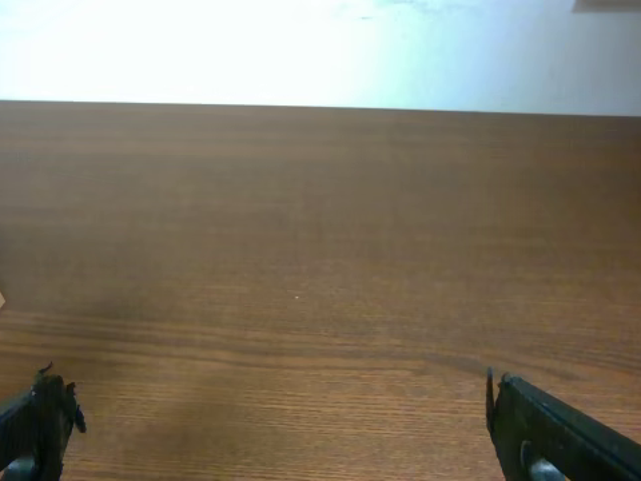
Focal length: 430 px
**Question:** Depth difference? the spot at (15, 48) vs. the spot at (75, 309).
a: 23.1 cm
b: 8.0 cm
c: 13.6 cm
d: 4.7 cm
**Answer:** a

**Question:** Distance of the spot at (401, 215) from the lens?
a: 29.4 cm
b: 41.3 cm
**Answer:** b

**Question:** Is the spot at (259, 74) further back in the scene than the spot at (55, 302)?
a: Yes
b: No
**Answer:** a

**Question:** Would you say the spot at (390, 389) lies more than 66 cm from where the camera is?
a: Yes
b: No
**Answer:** b

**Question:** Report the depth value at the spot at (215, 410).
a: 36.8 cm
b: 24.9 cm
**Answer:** b

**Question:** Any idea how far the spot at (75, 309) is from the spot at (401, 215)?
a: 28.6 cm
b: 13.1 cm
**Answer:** a

